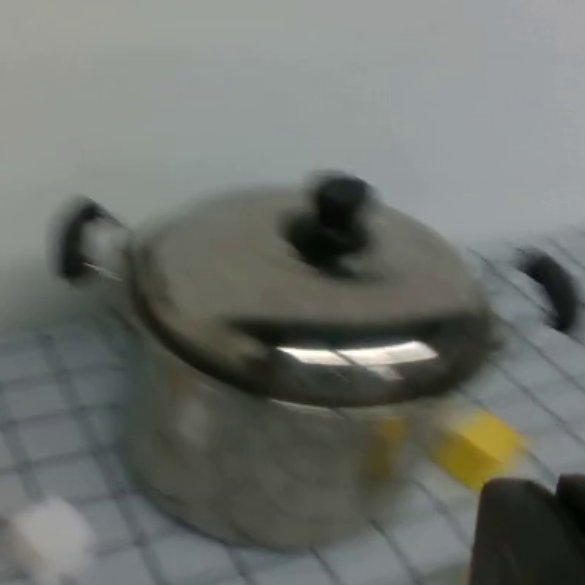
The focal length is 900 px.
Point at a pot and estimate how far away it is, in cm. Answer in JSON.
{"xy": [311, 326], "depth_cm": 45.2}
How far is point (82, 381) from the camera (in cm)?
67.6
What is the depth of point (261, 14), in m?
0.635
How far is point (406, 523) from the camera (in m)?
0.591
